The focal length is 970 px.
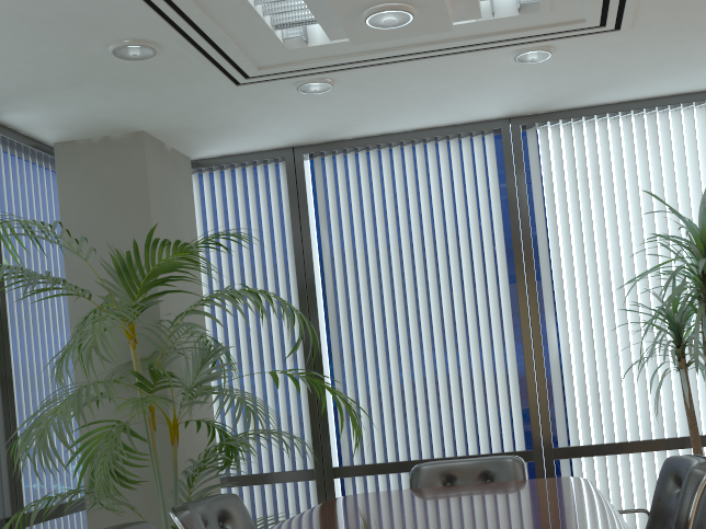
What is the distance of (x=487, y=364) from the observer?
6591 mm

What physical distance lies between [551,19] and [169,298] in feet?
9.63

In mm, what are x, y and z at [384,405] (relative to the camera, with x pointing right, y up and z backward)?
(218, -989, -6713)

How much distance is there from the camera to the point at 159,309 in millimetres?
6092

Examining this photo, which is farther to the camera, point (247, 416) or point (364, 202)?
point (364, 202)

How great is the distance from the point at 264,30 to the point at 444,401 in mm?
2970

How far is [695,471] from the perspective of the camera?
3.77 meters

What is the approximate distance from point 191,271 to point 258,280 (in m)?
0.51

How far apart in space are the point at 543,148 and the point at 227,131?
213 centimetres

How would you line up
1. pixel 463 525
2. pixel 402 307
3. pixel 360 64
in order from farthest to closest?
1. pixel 402 307
2. pixel 360 64
3. pixel 463 525

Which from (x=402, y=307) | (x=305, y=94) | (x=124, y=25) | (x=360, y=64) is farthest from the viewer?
(x=402, y=307)

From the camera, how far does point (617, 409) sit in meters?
6.38

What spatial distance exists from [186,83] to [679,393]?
3686mm

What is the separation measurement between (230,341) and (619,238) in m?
2.83

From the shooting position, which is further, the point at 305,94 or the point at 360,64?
the point at 305,94

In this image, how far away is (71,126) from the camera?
604cm

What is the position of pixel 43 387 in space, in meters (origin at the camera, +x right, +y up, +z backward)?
(-1.92, -0.77, -6.09)

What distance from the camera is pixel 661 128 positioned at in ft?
21.5

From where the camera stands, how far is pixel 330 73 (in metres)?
5.42

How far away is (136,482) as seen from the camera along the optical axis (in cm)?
552

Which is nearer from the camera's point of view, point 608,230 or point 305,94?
point 305,94

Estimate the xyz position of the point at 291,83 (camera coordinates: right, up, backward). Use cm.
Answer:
(-34, 100, -557)

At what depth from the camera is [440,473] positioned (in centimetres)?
524
